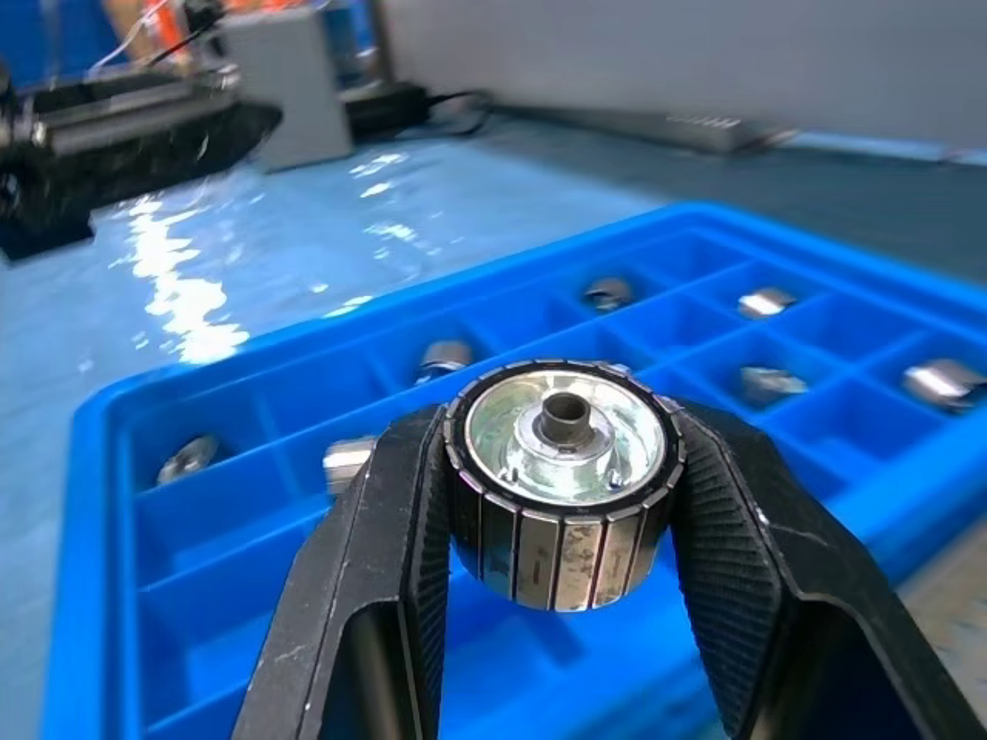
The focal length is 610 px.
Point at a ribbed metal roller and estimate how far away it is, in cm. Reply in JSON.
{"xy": [566, 454], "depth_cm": 8.4}
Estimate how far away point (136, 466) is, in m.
0.24
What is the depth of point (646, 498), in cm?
7.7
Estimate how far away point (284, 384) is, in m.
0.27
